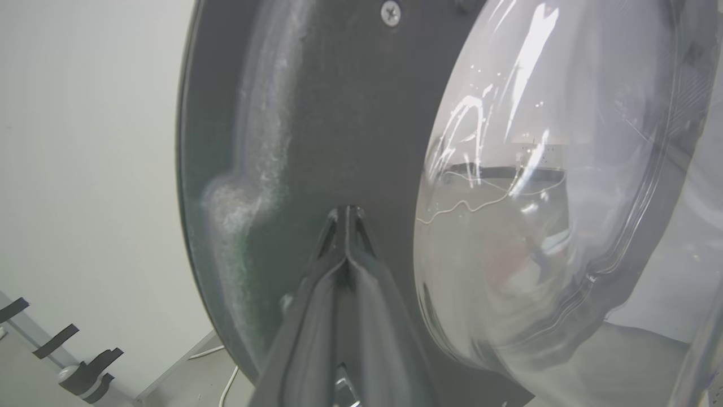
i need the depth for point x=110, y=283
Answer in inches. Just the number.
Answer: 21.3
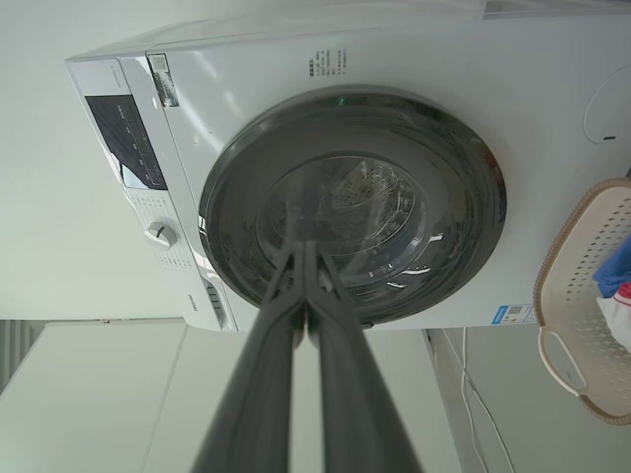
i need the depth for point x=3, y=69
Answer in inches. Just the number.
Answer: 37.7
